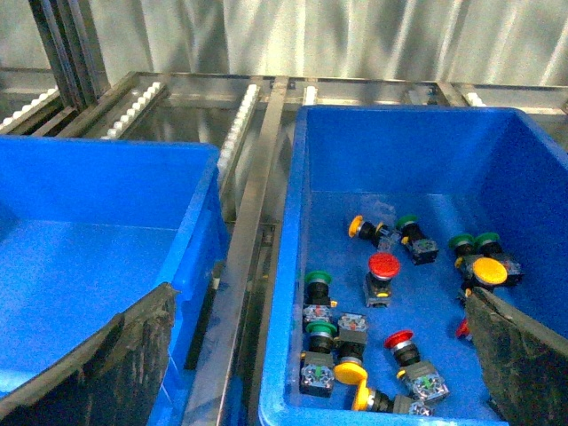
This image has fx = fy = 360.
Input: if the hand moves 42 centimetres straight ahead, does it still fall short of the red button
Output: No
Input: right shift needed to reach the red button?
Output: Yes
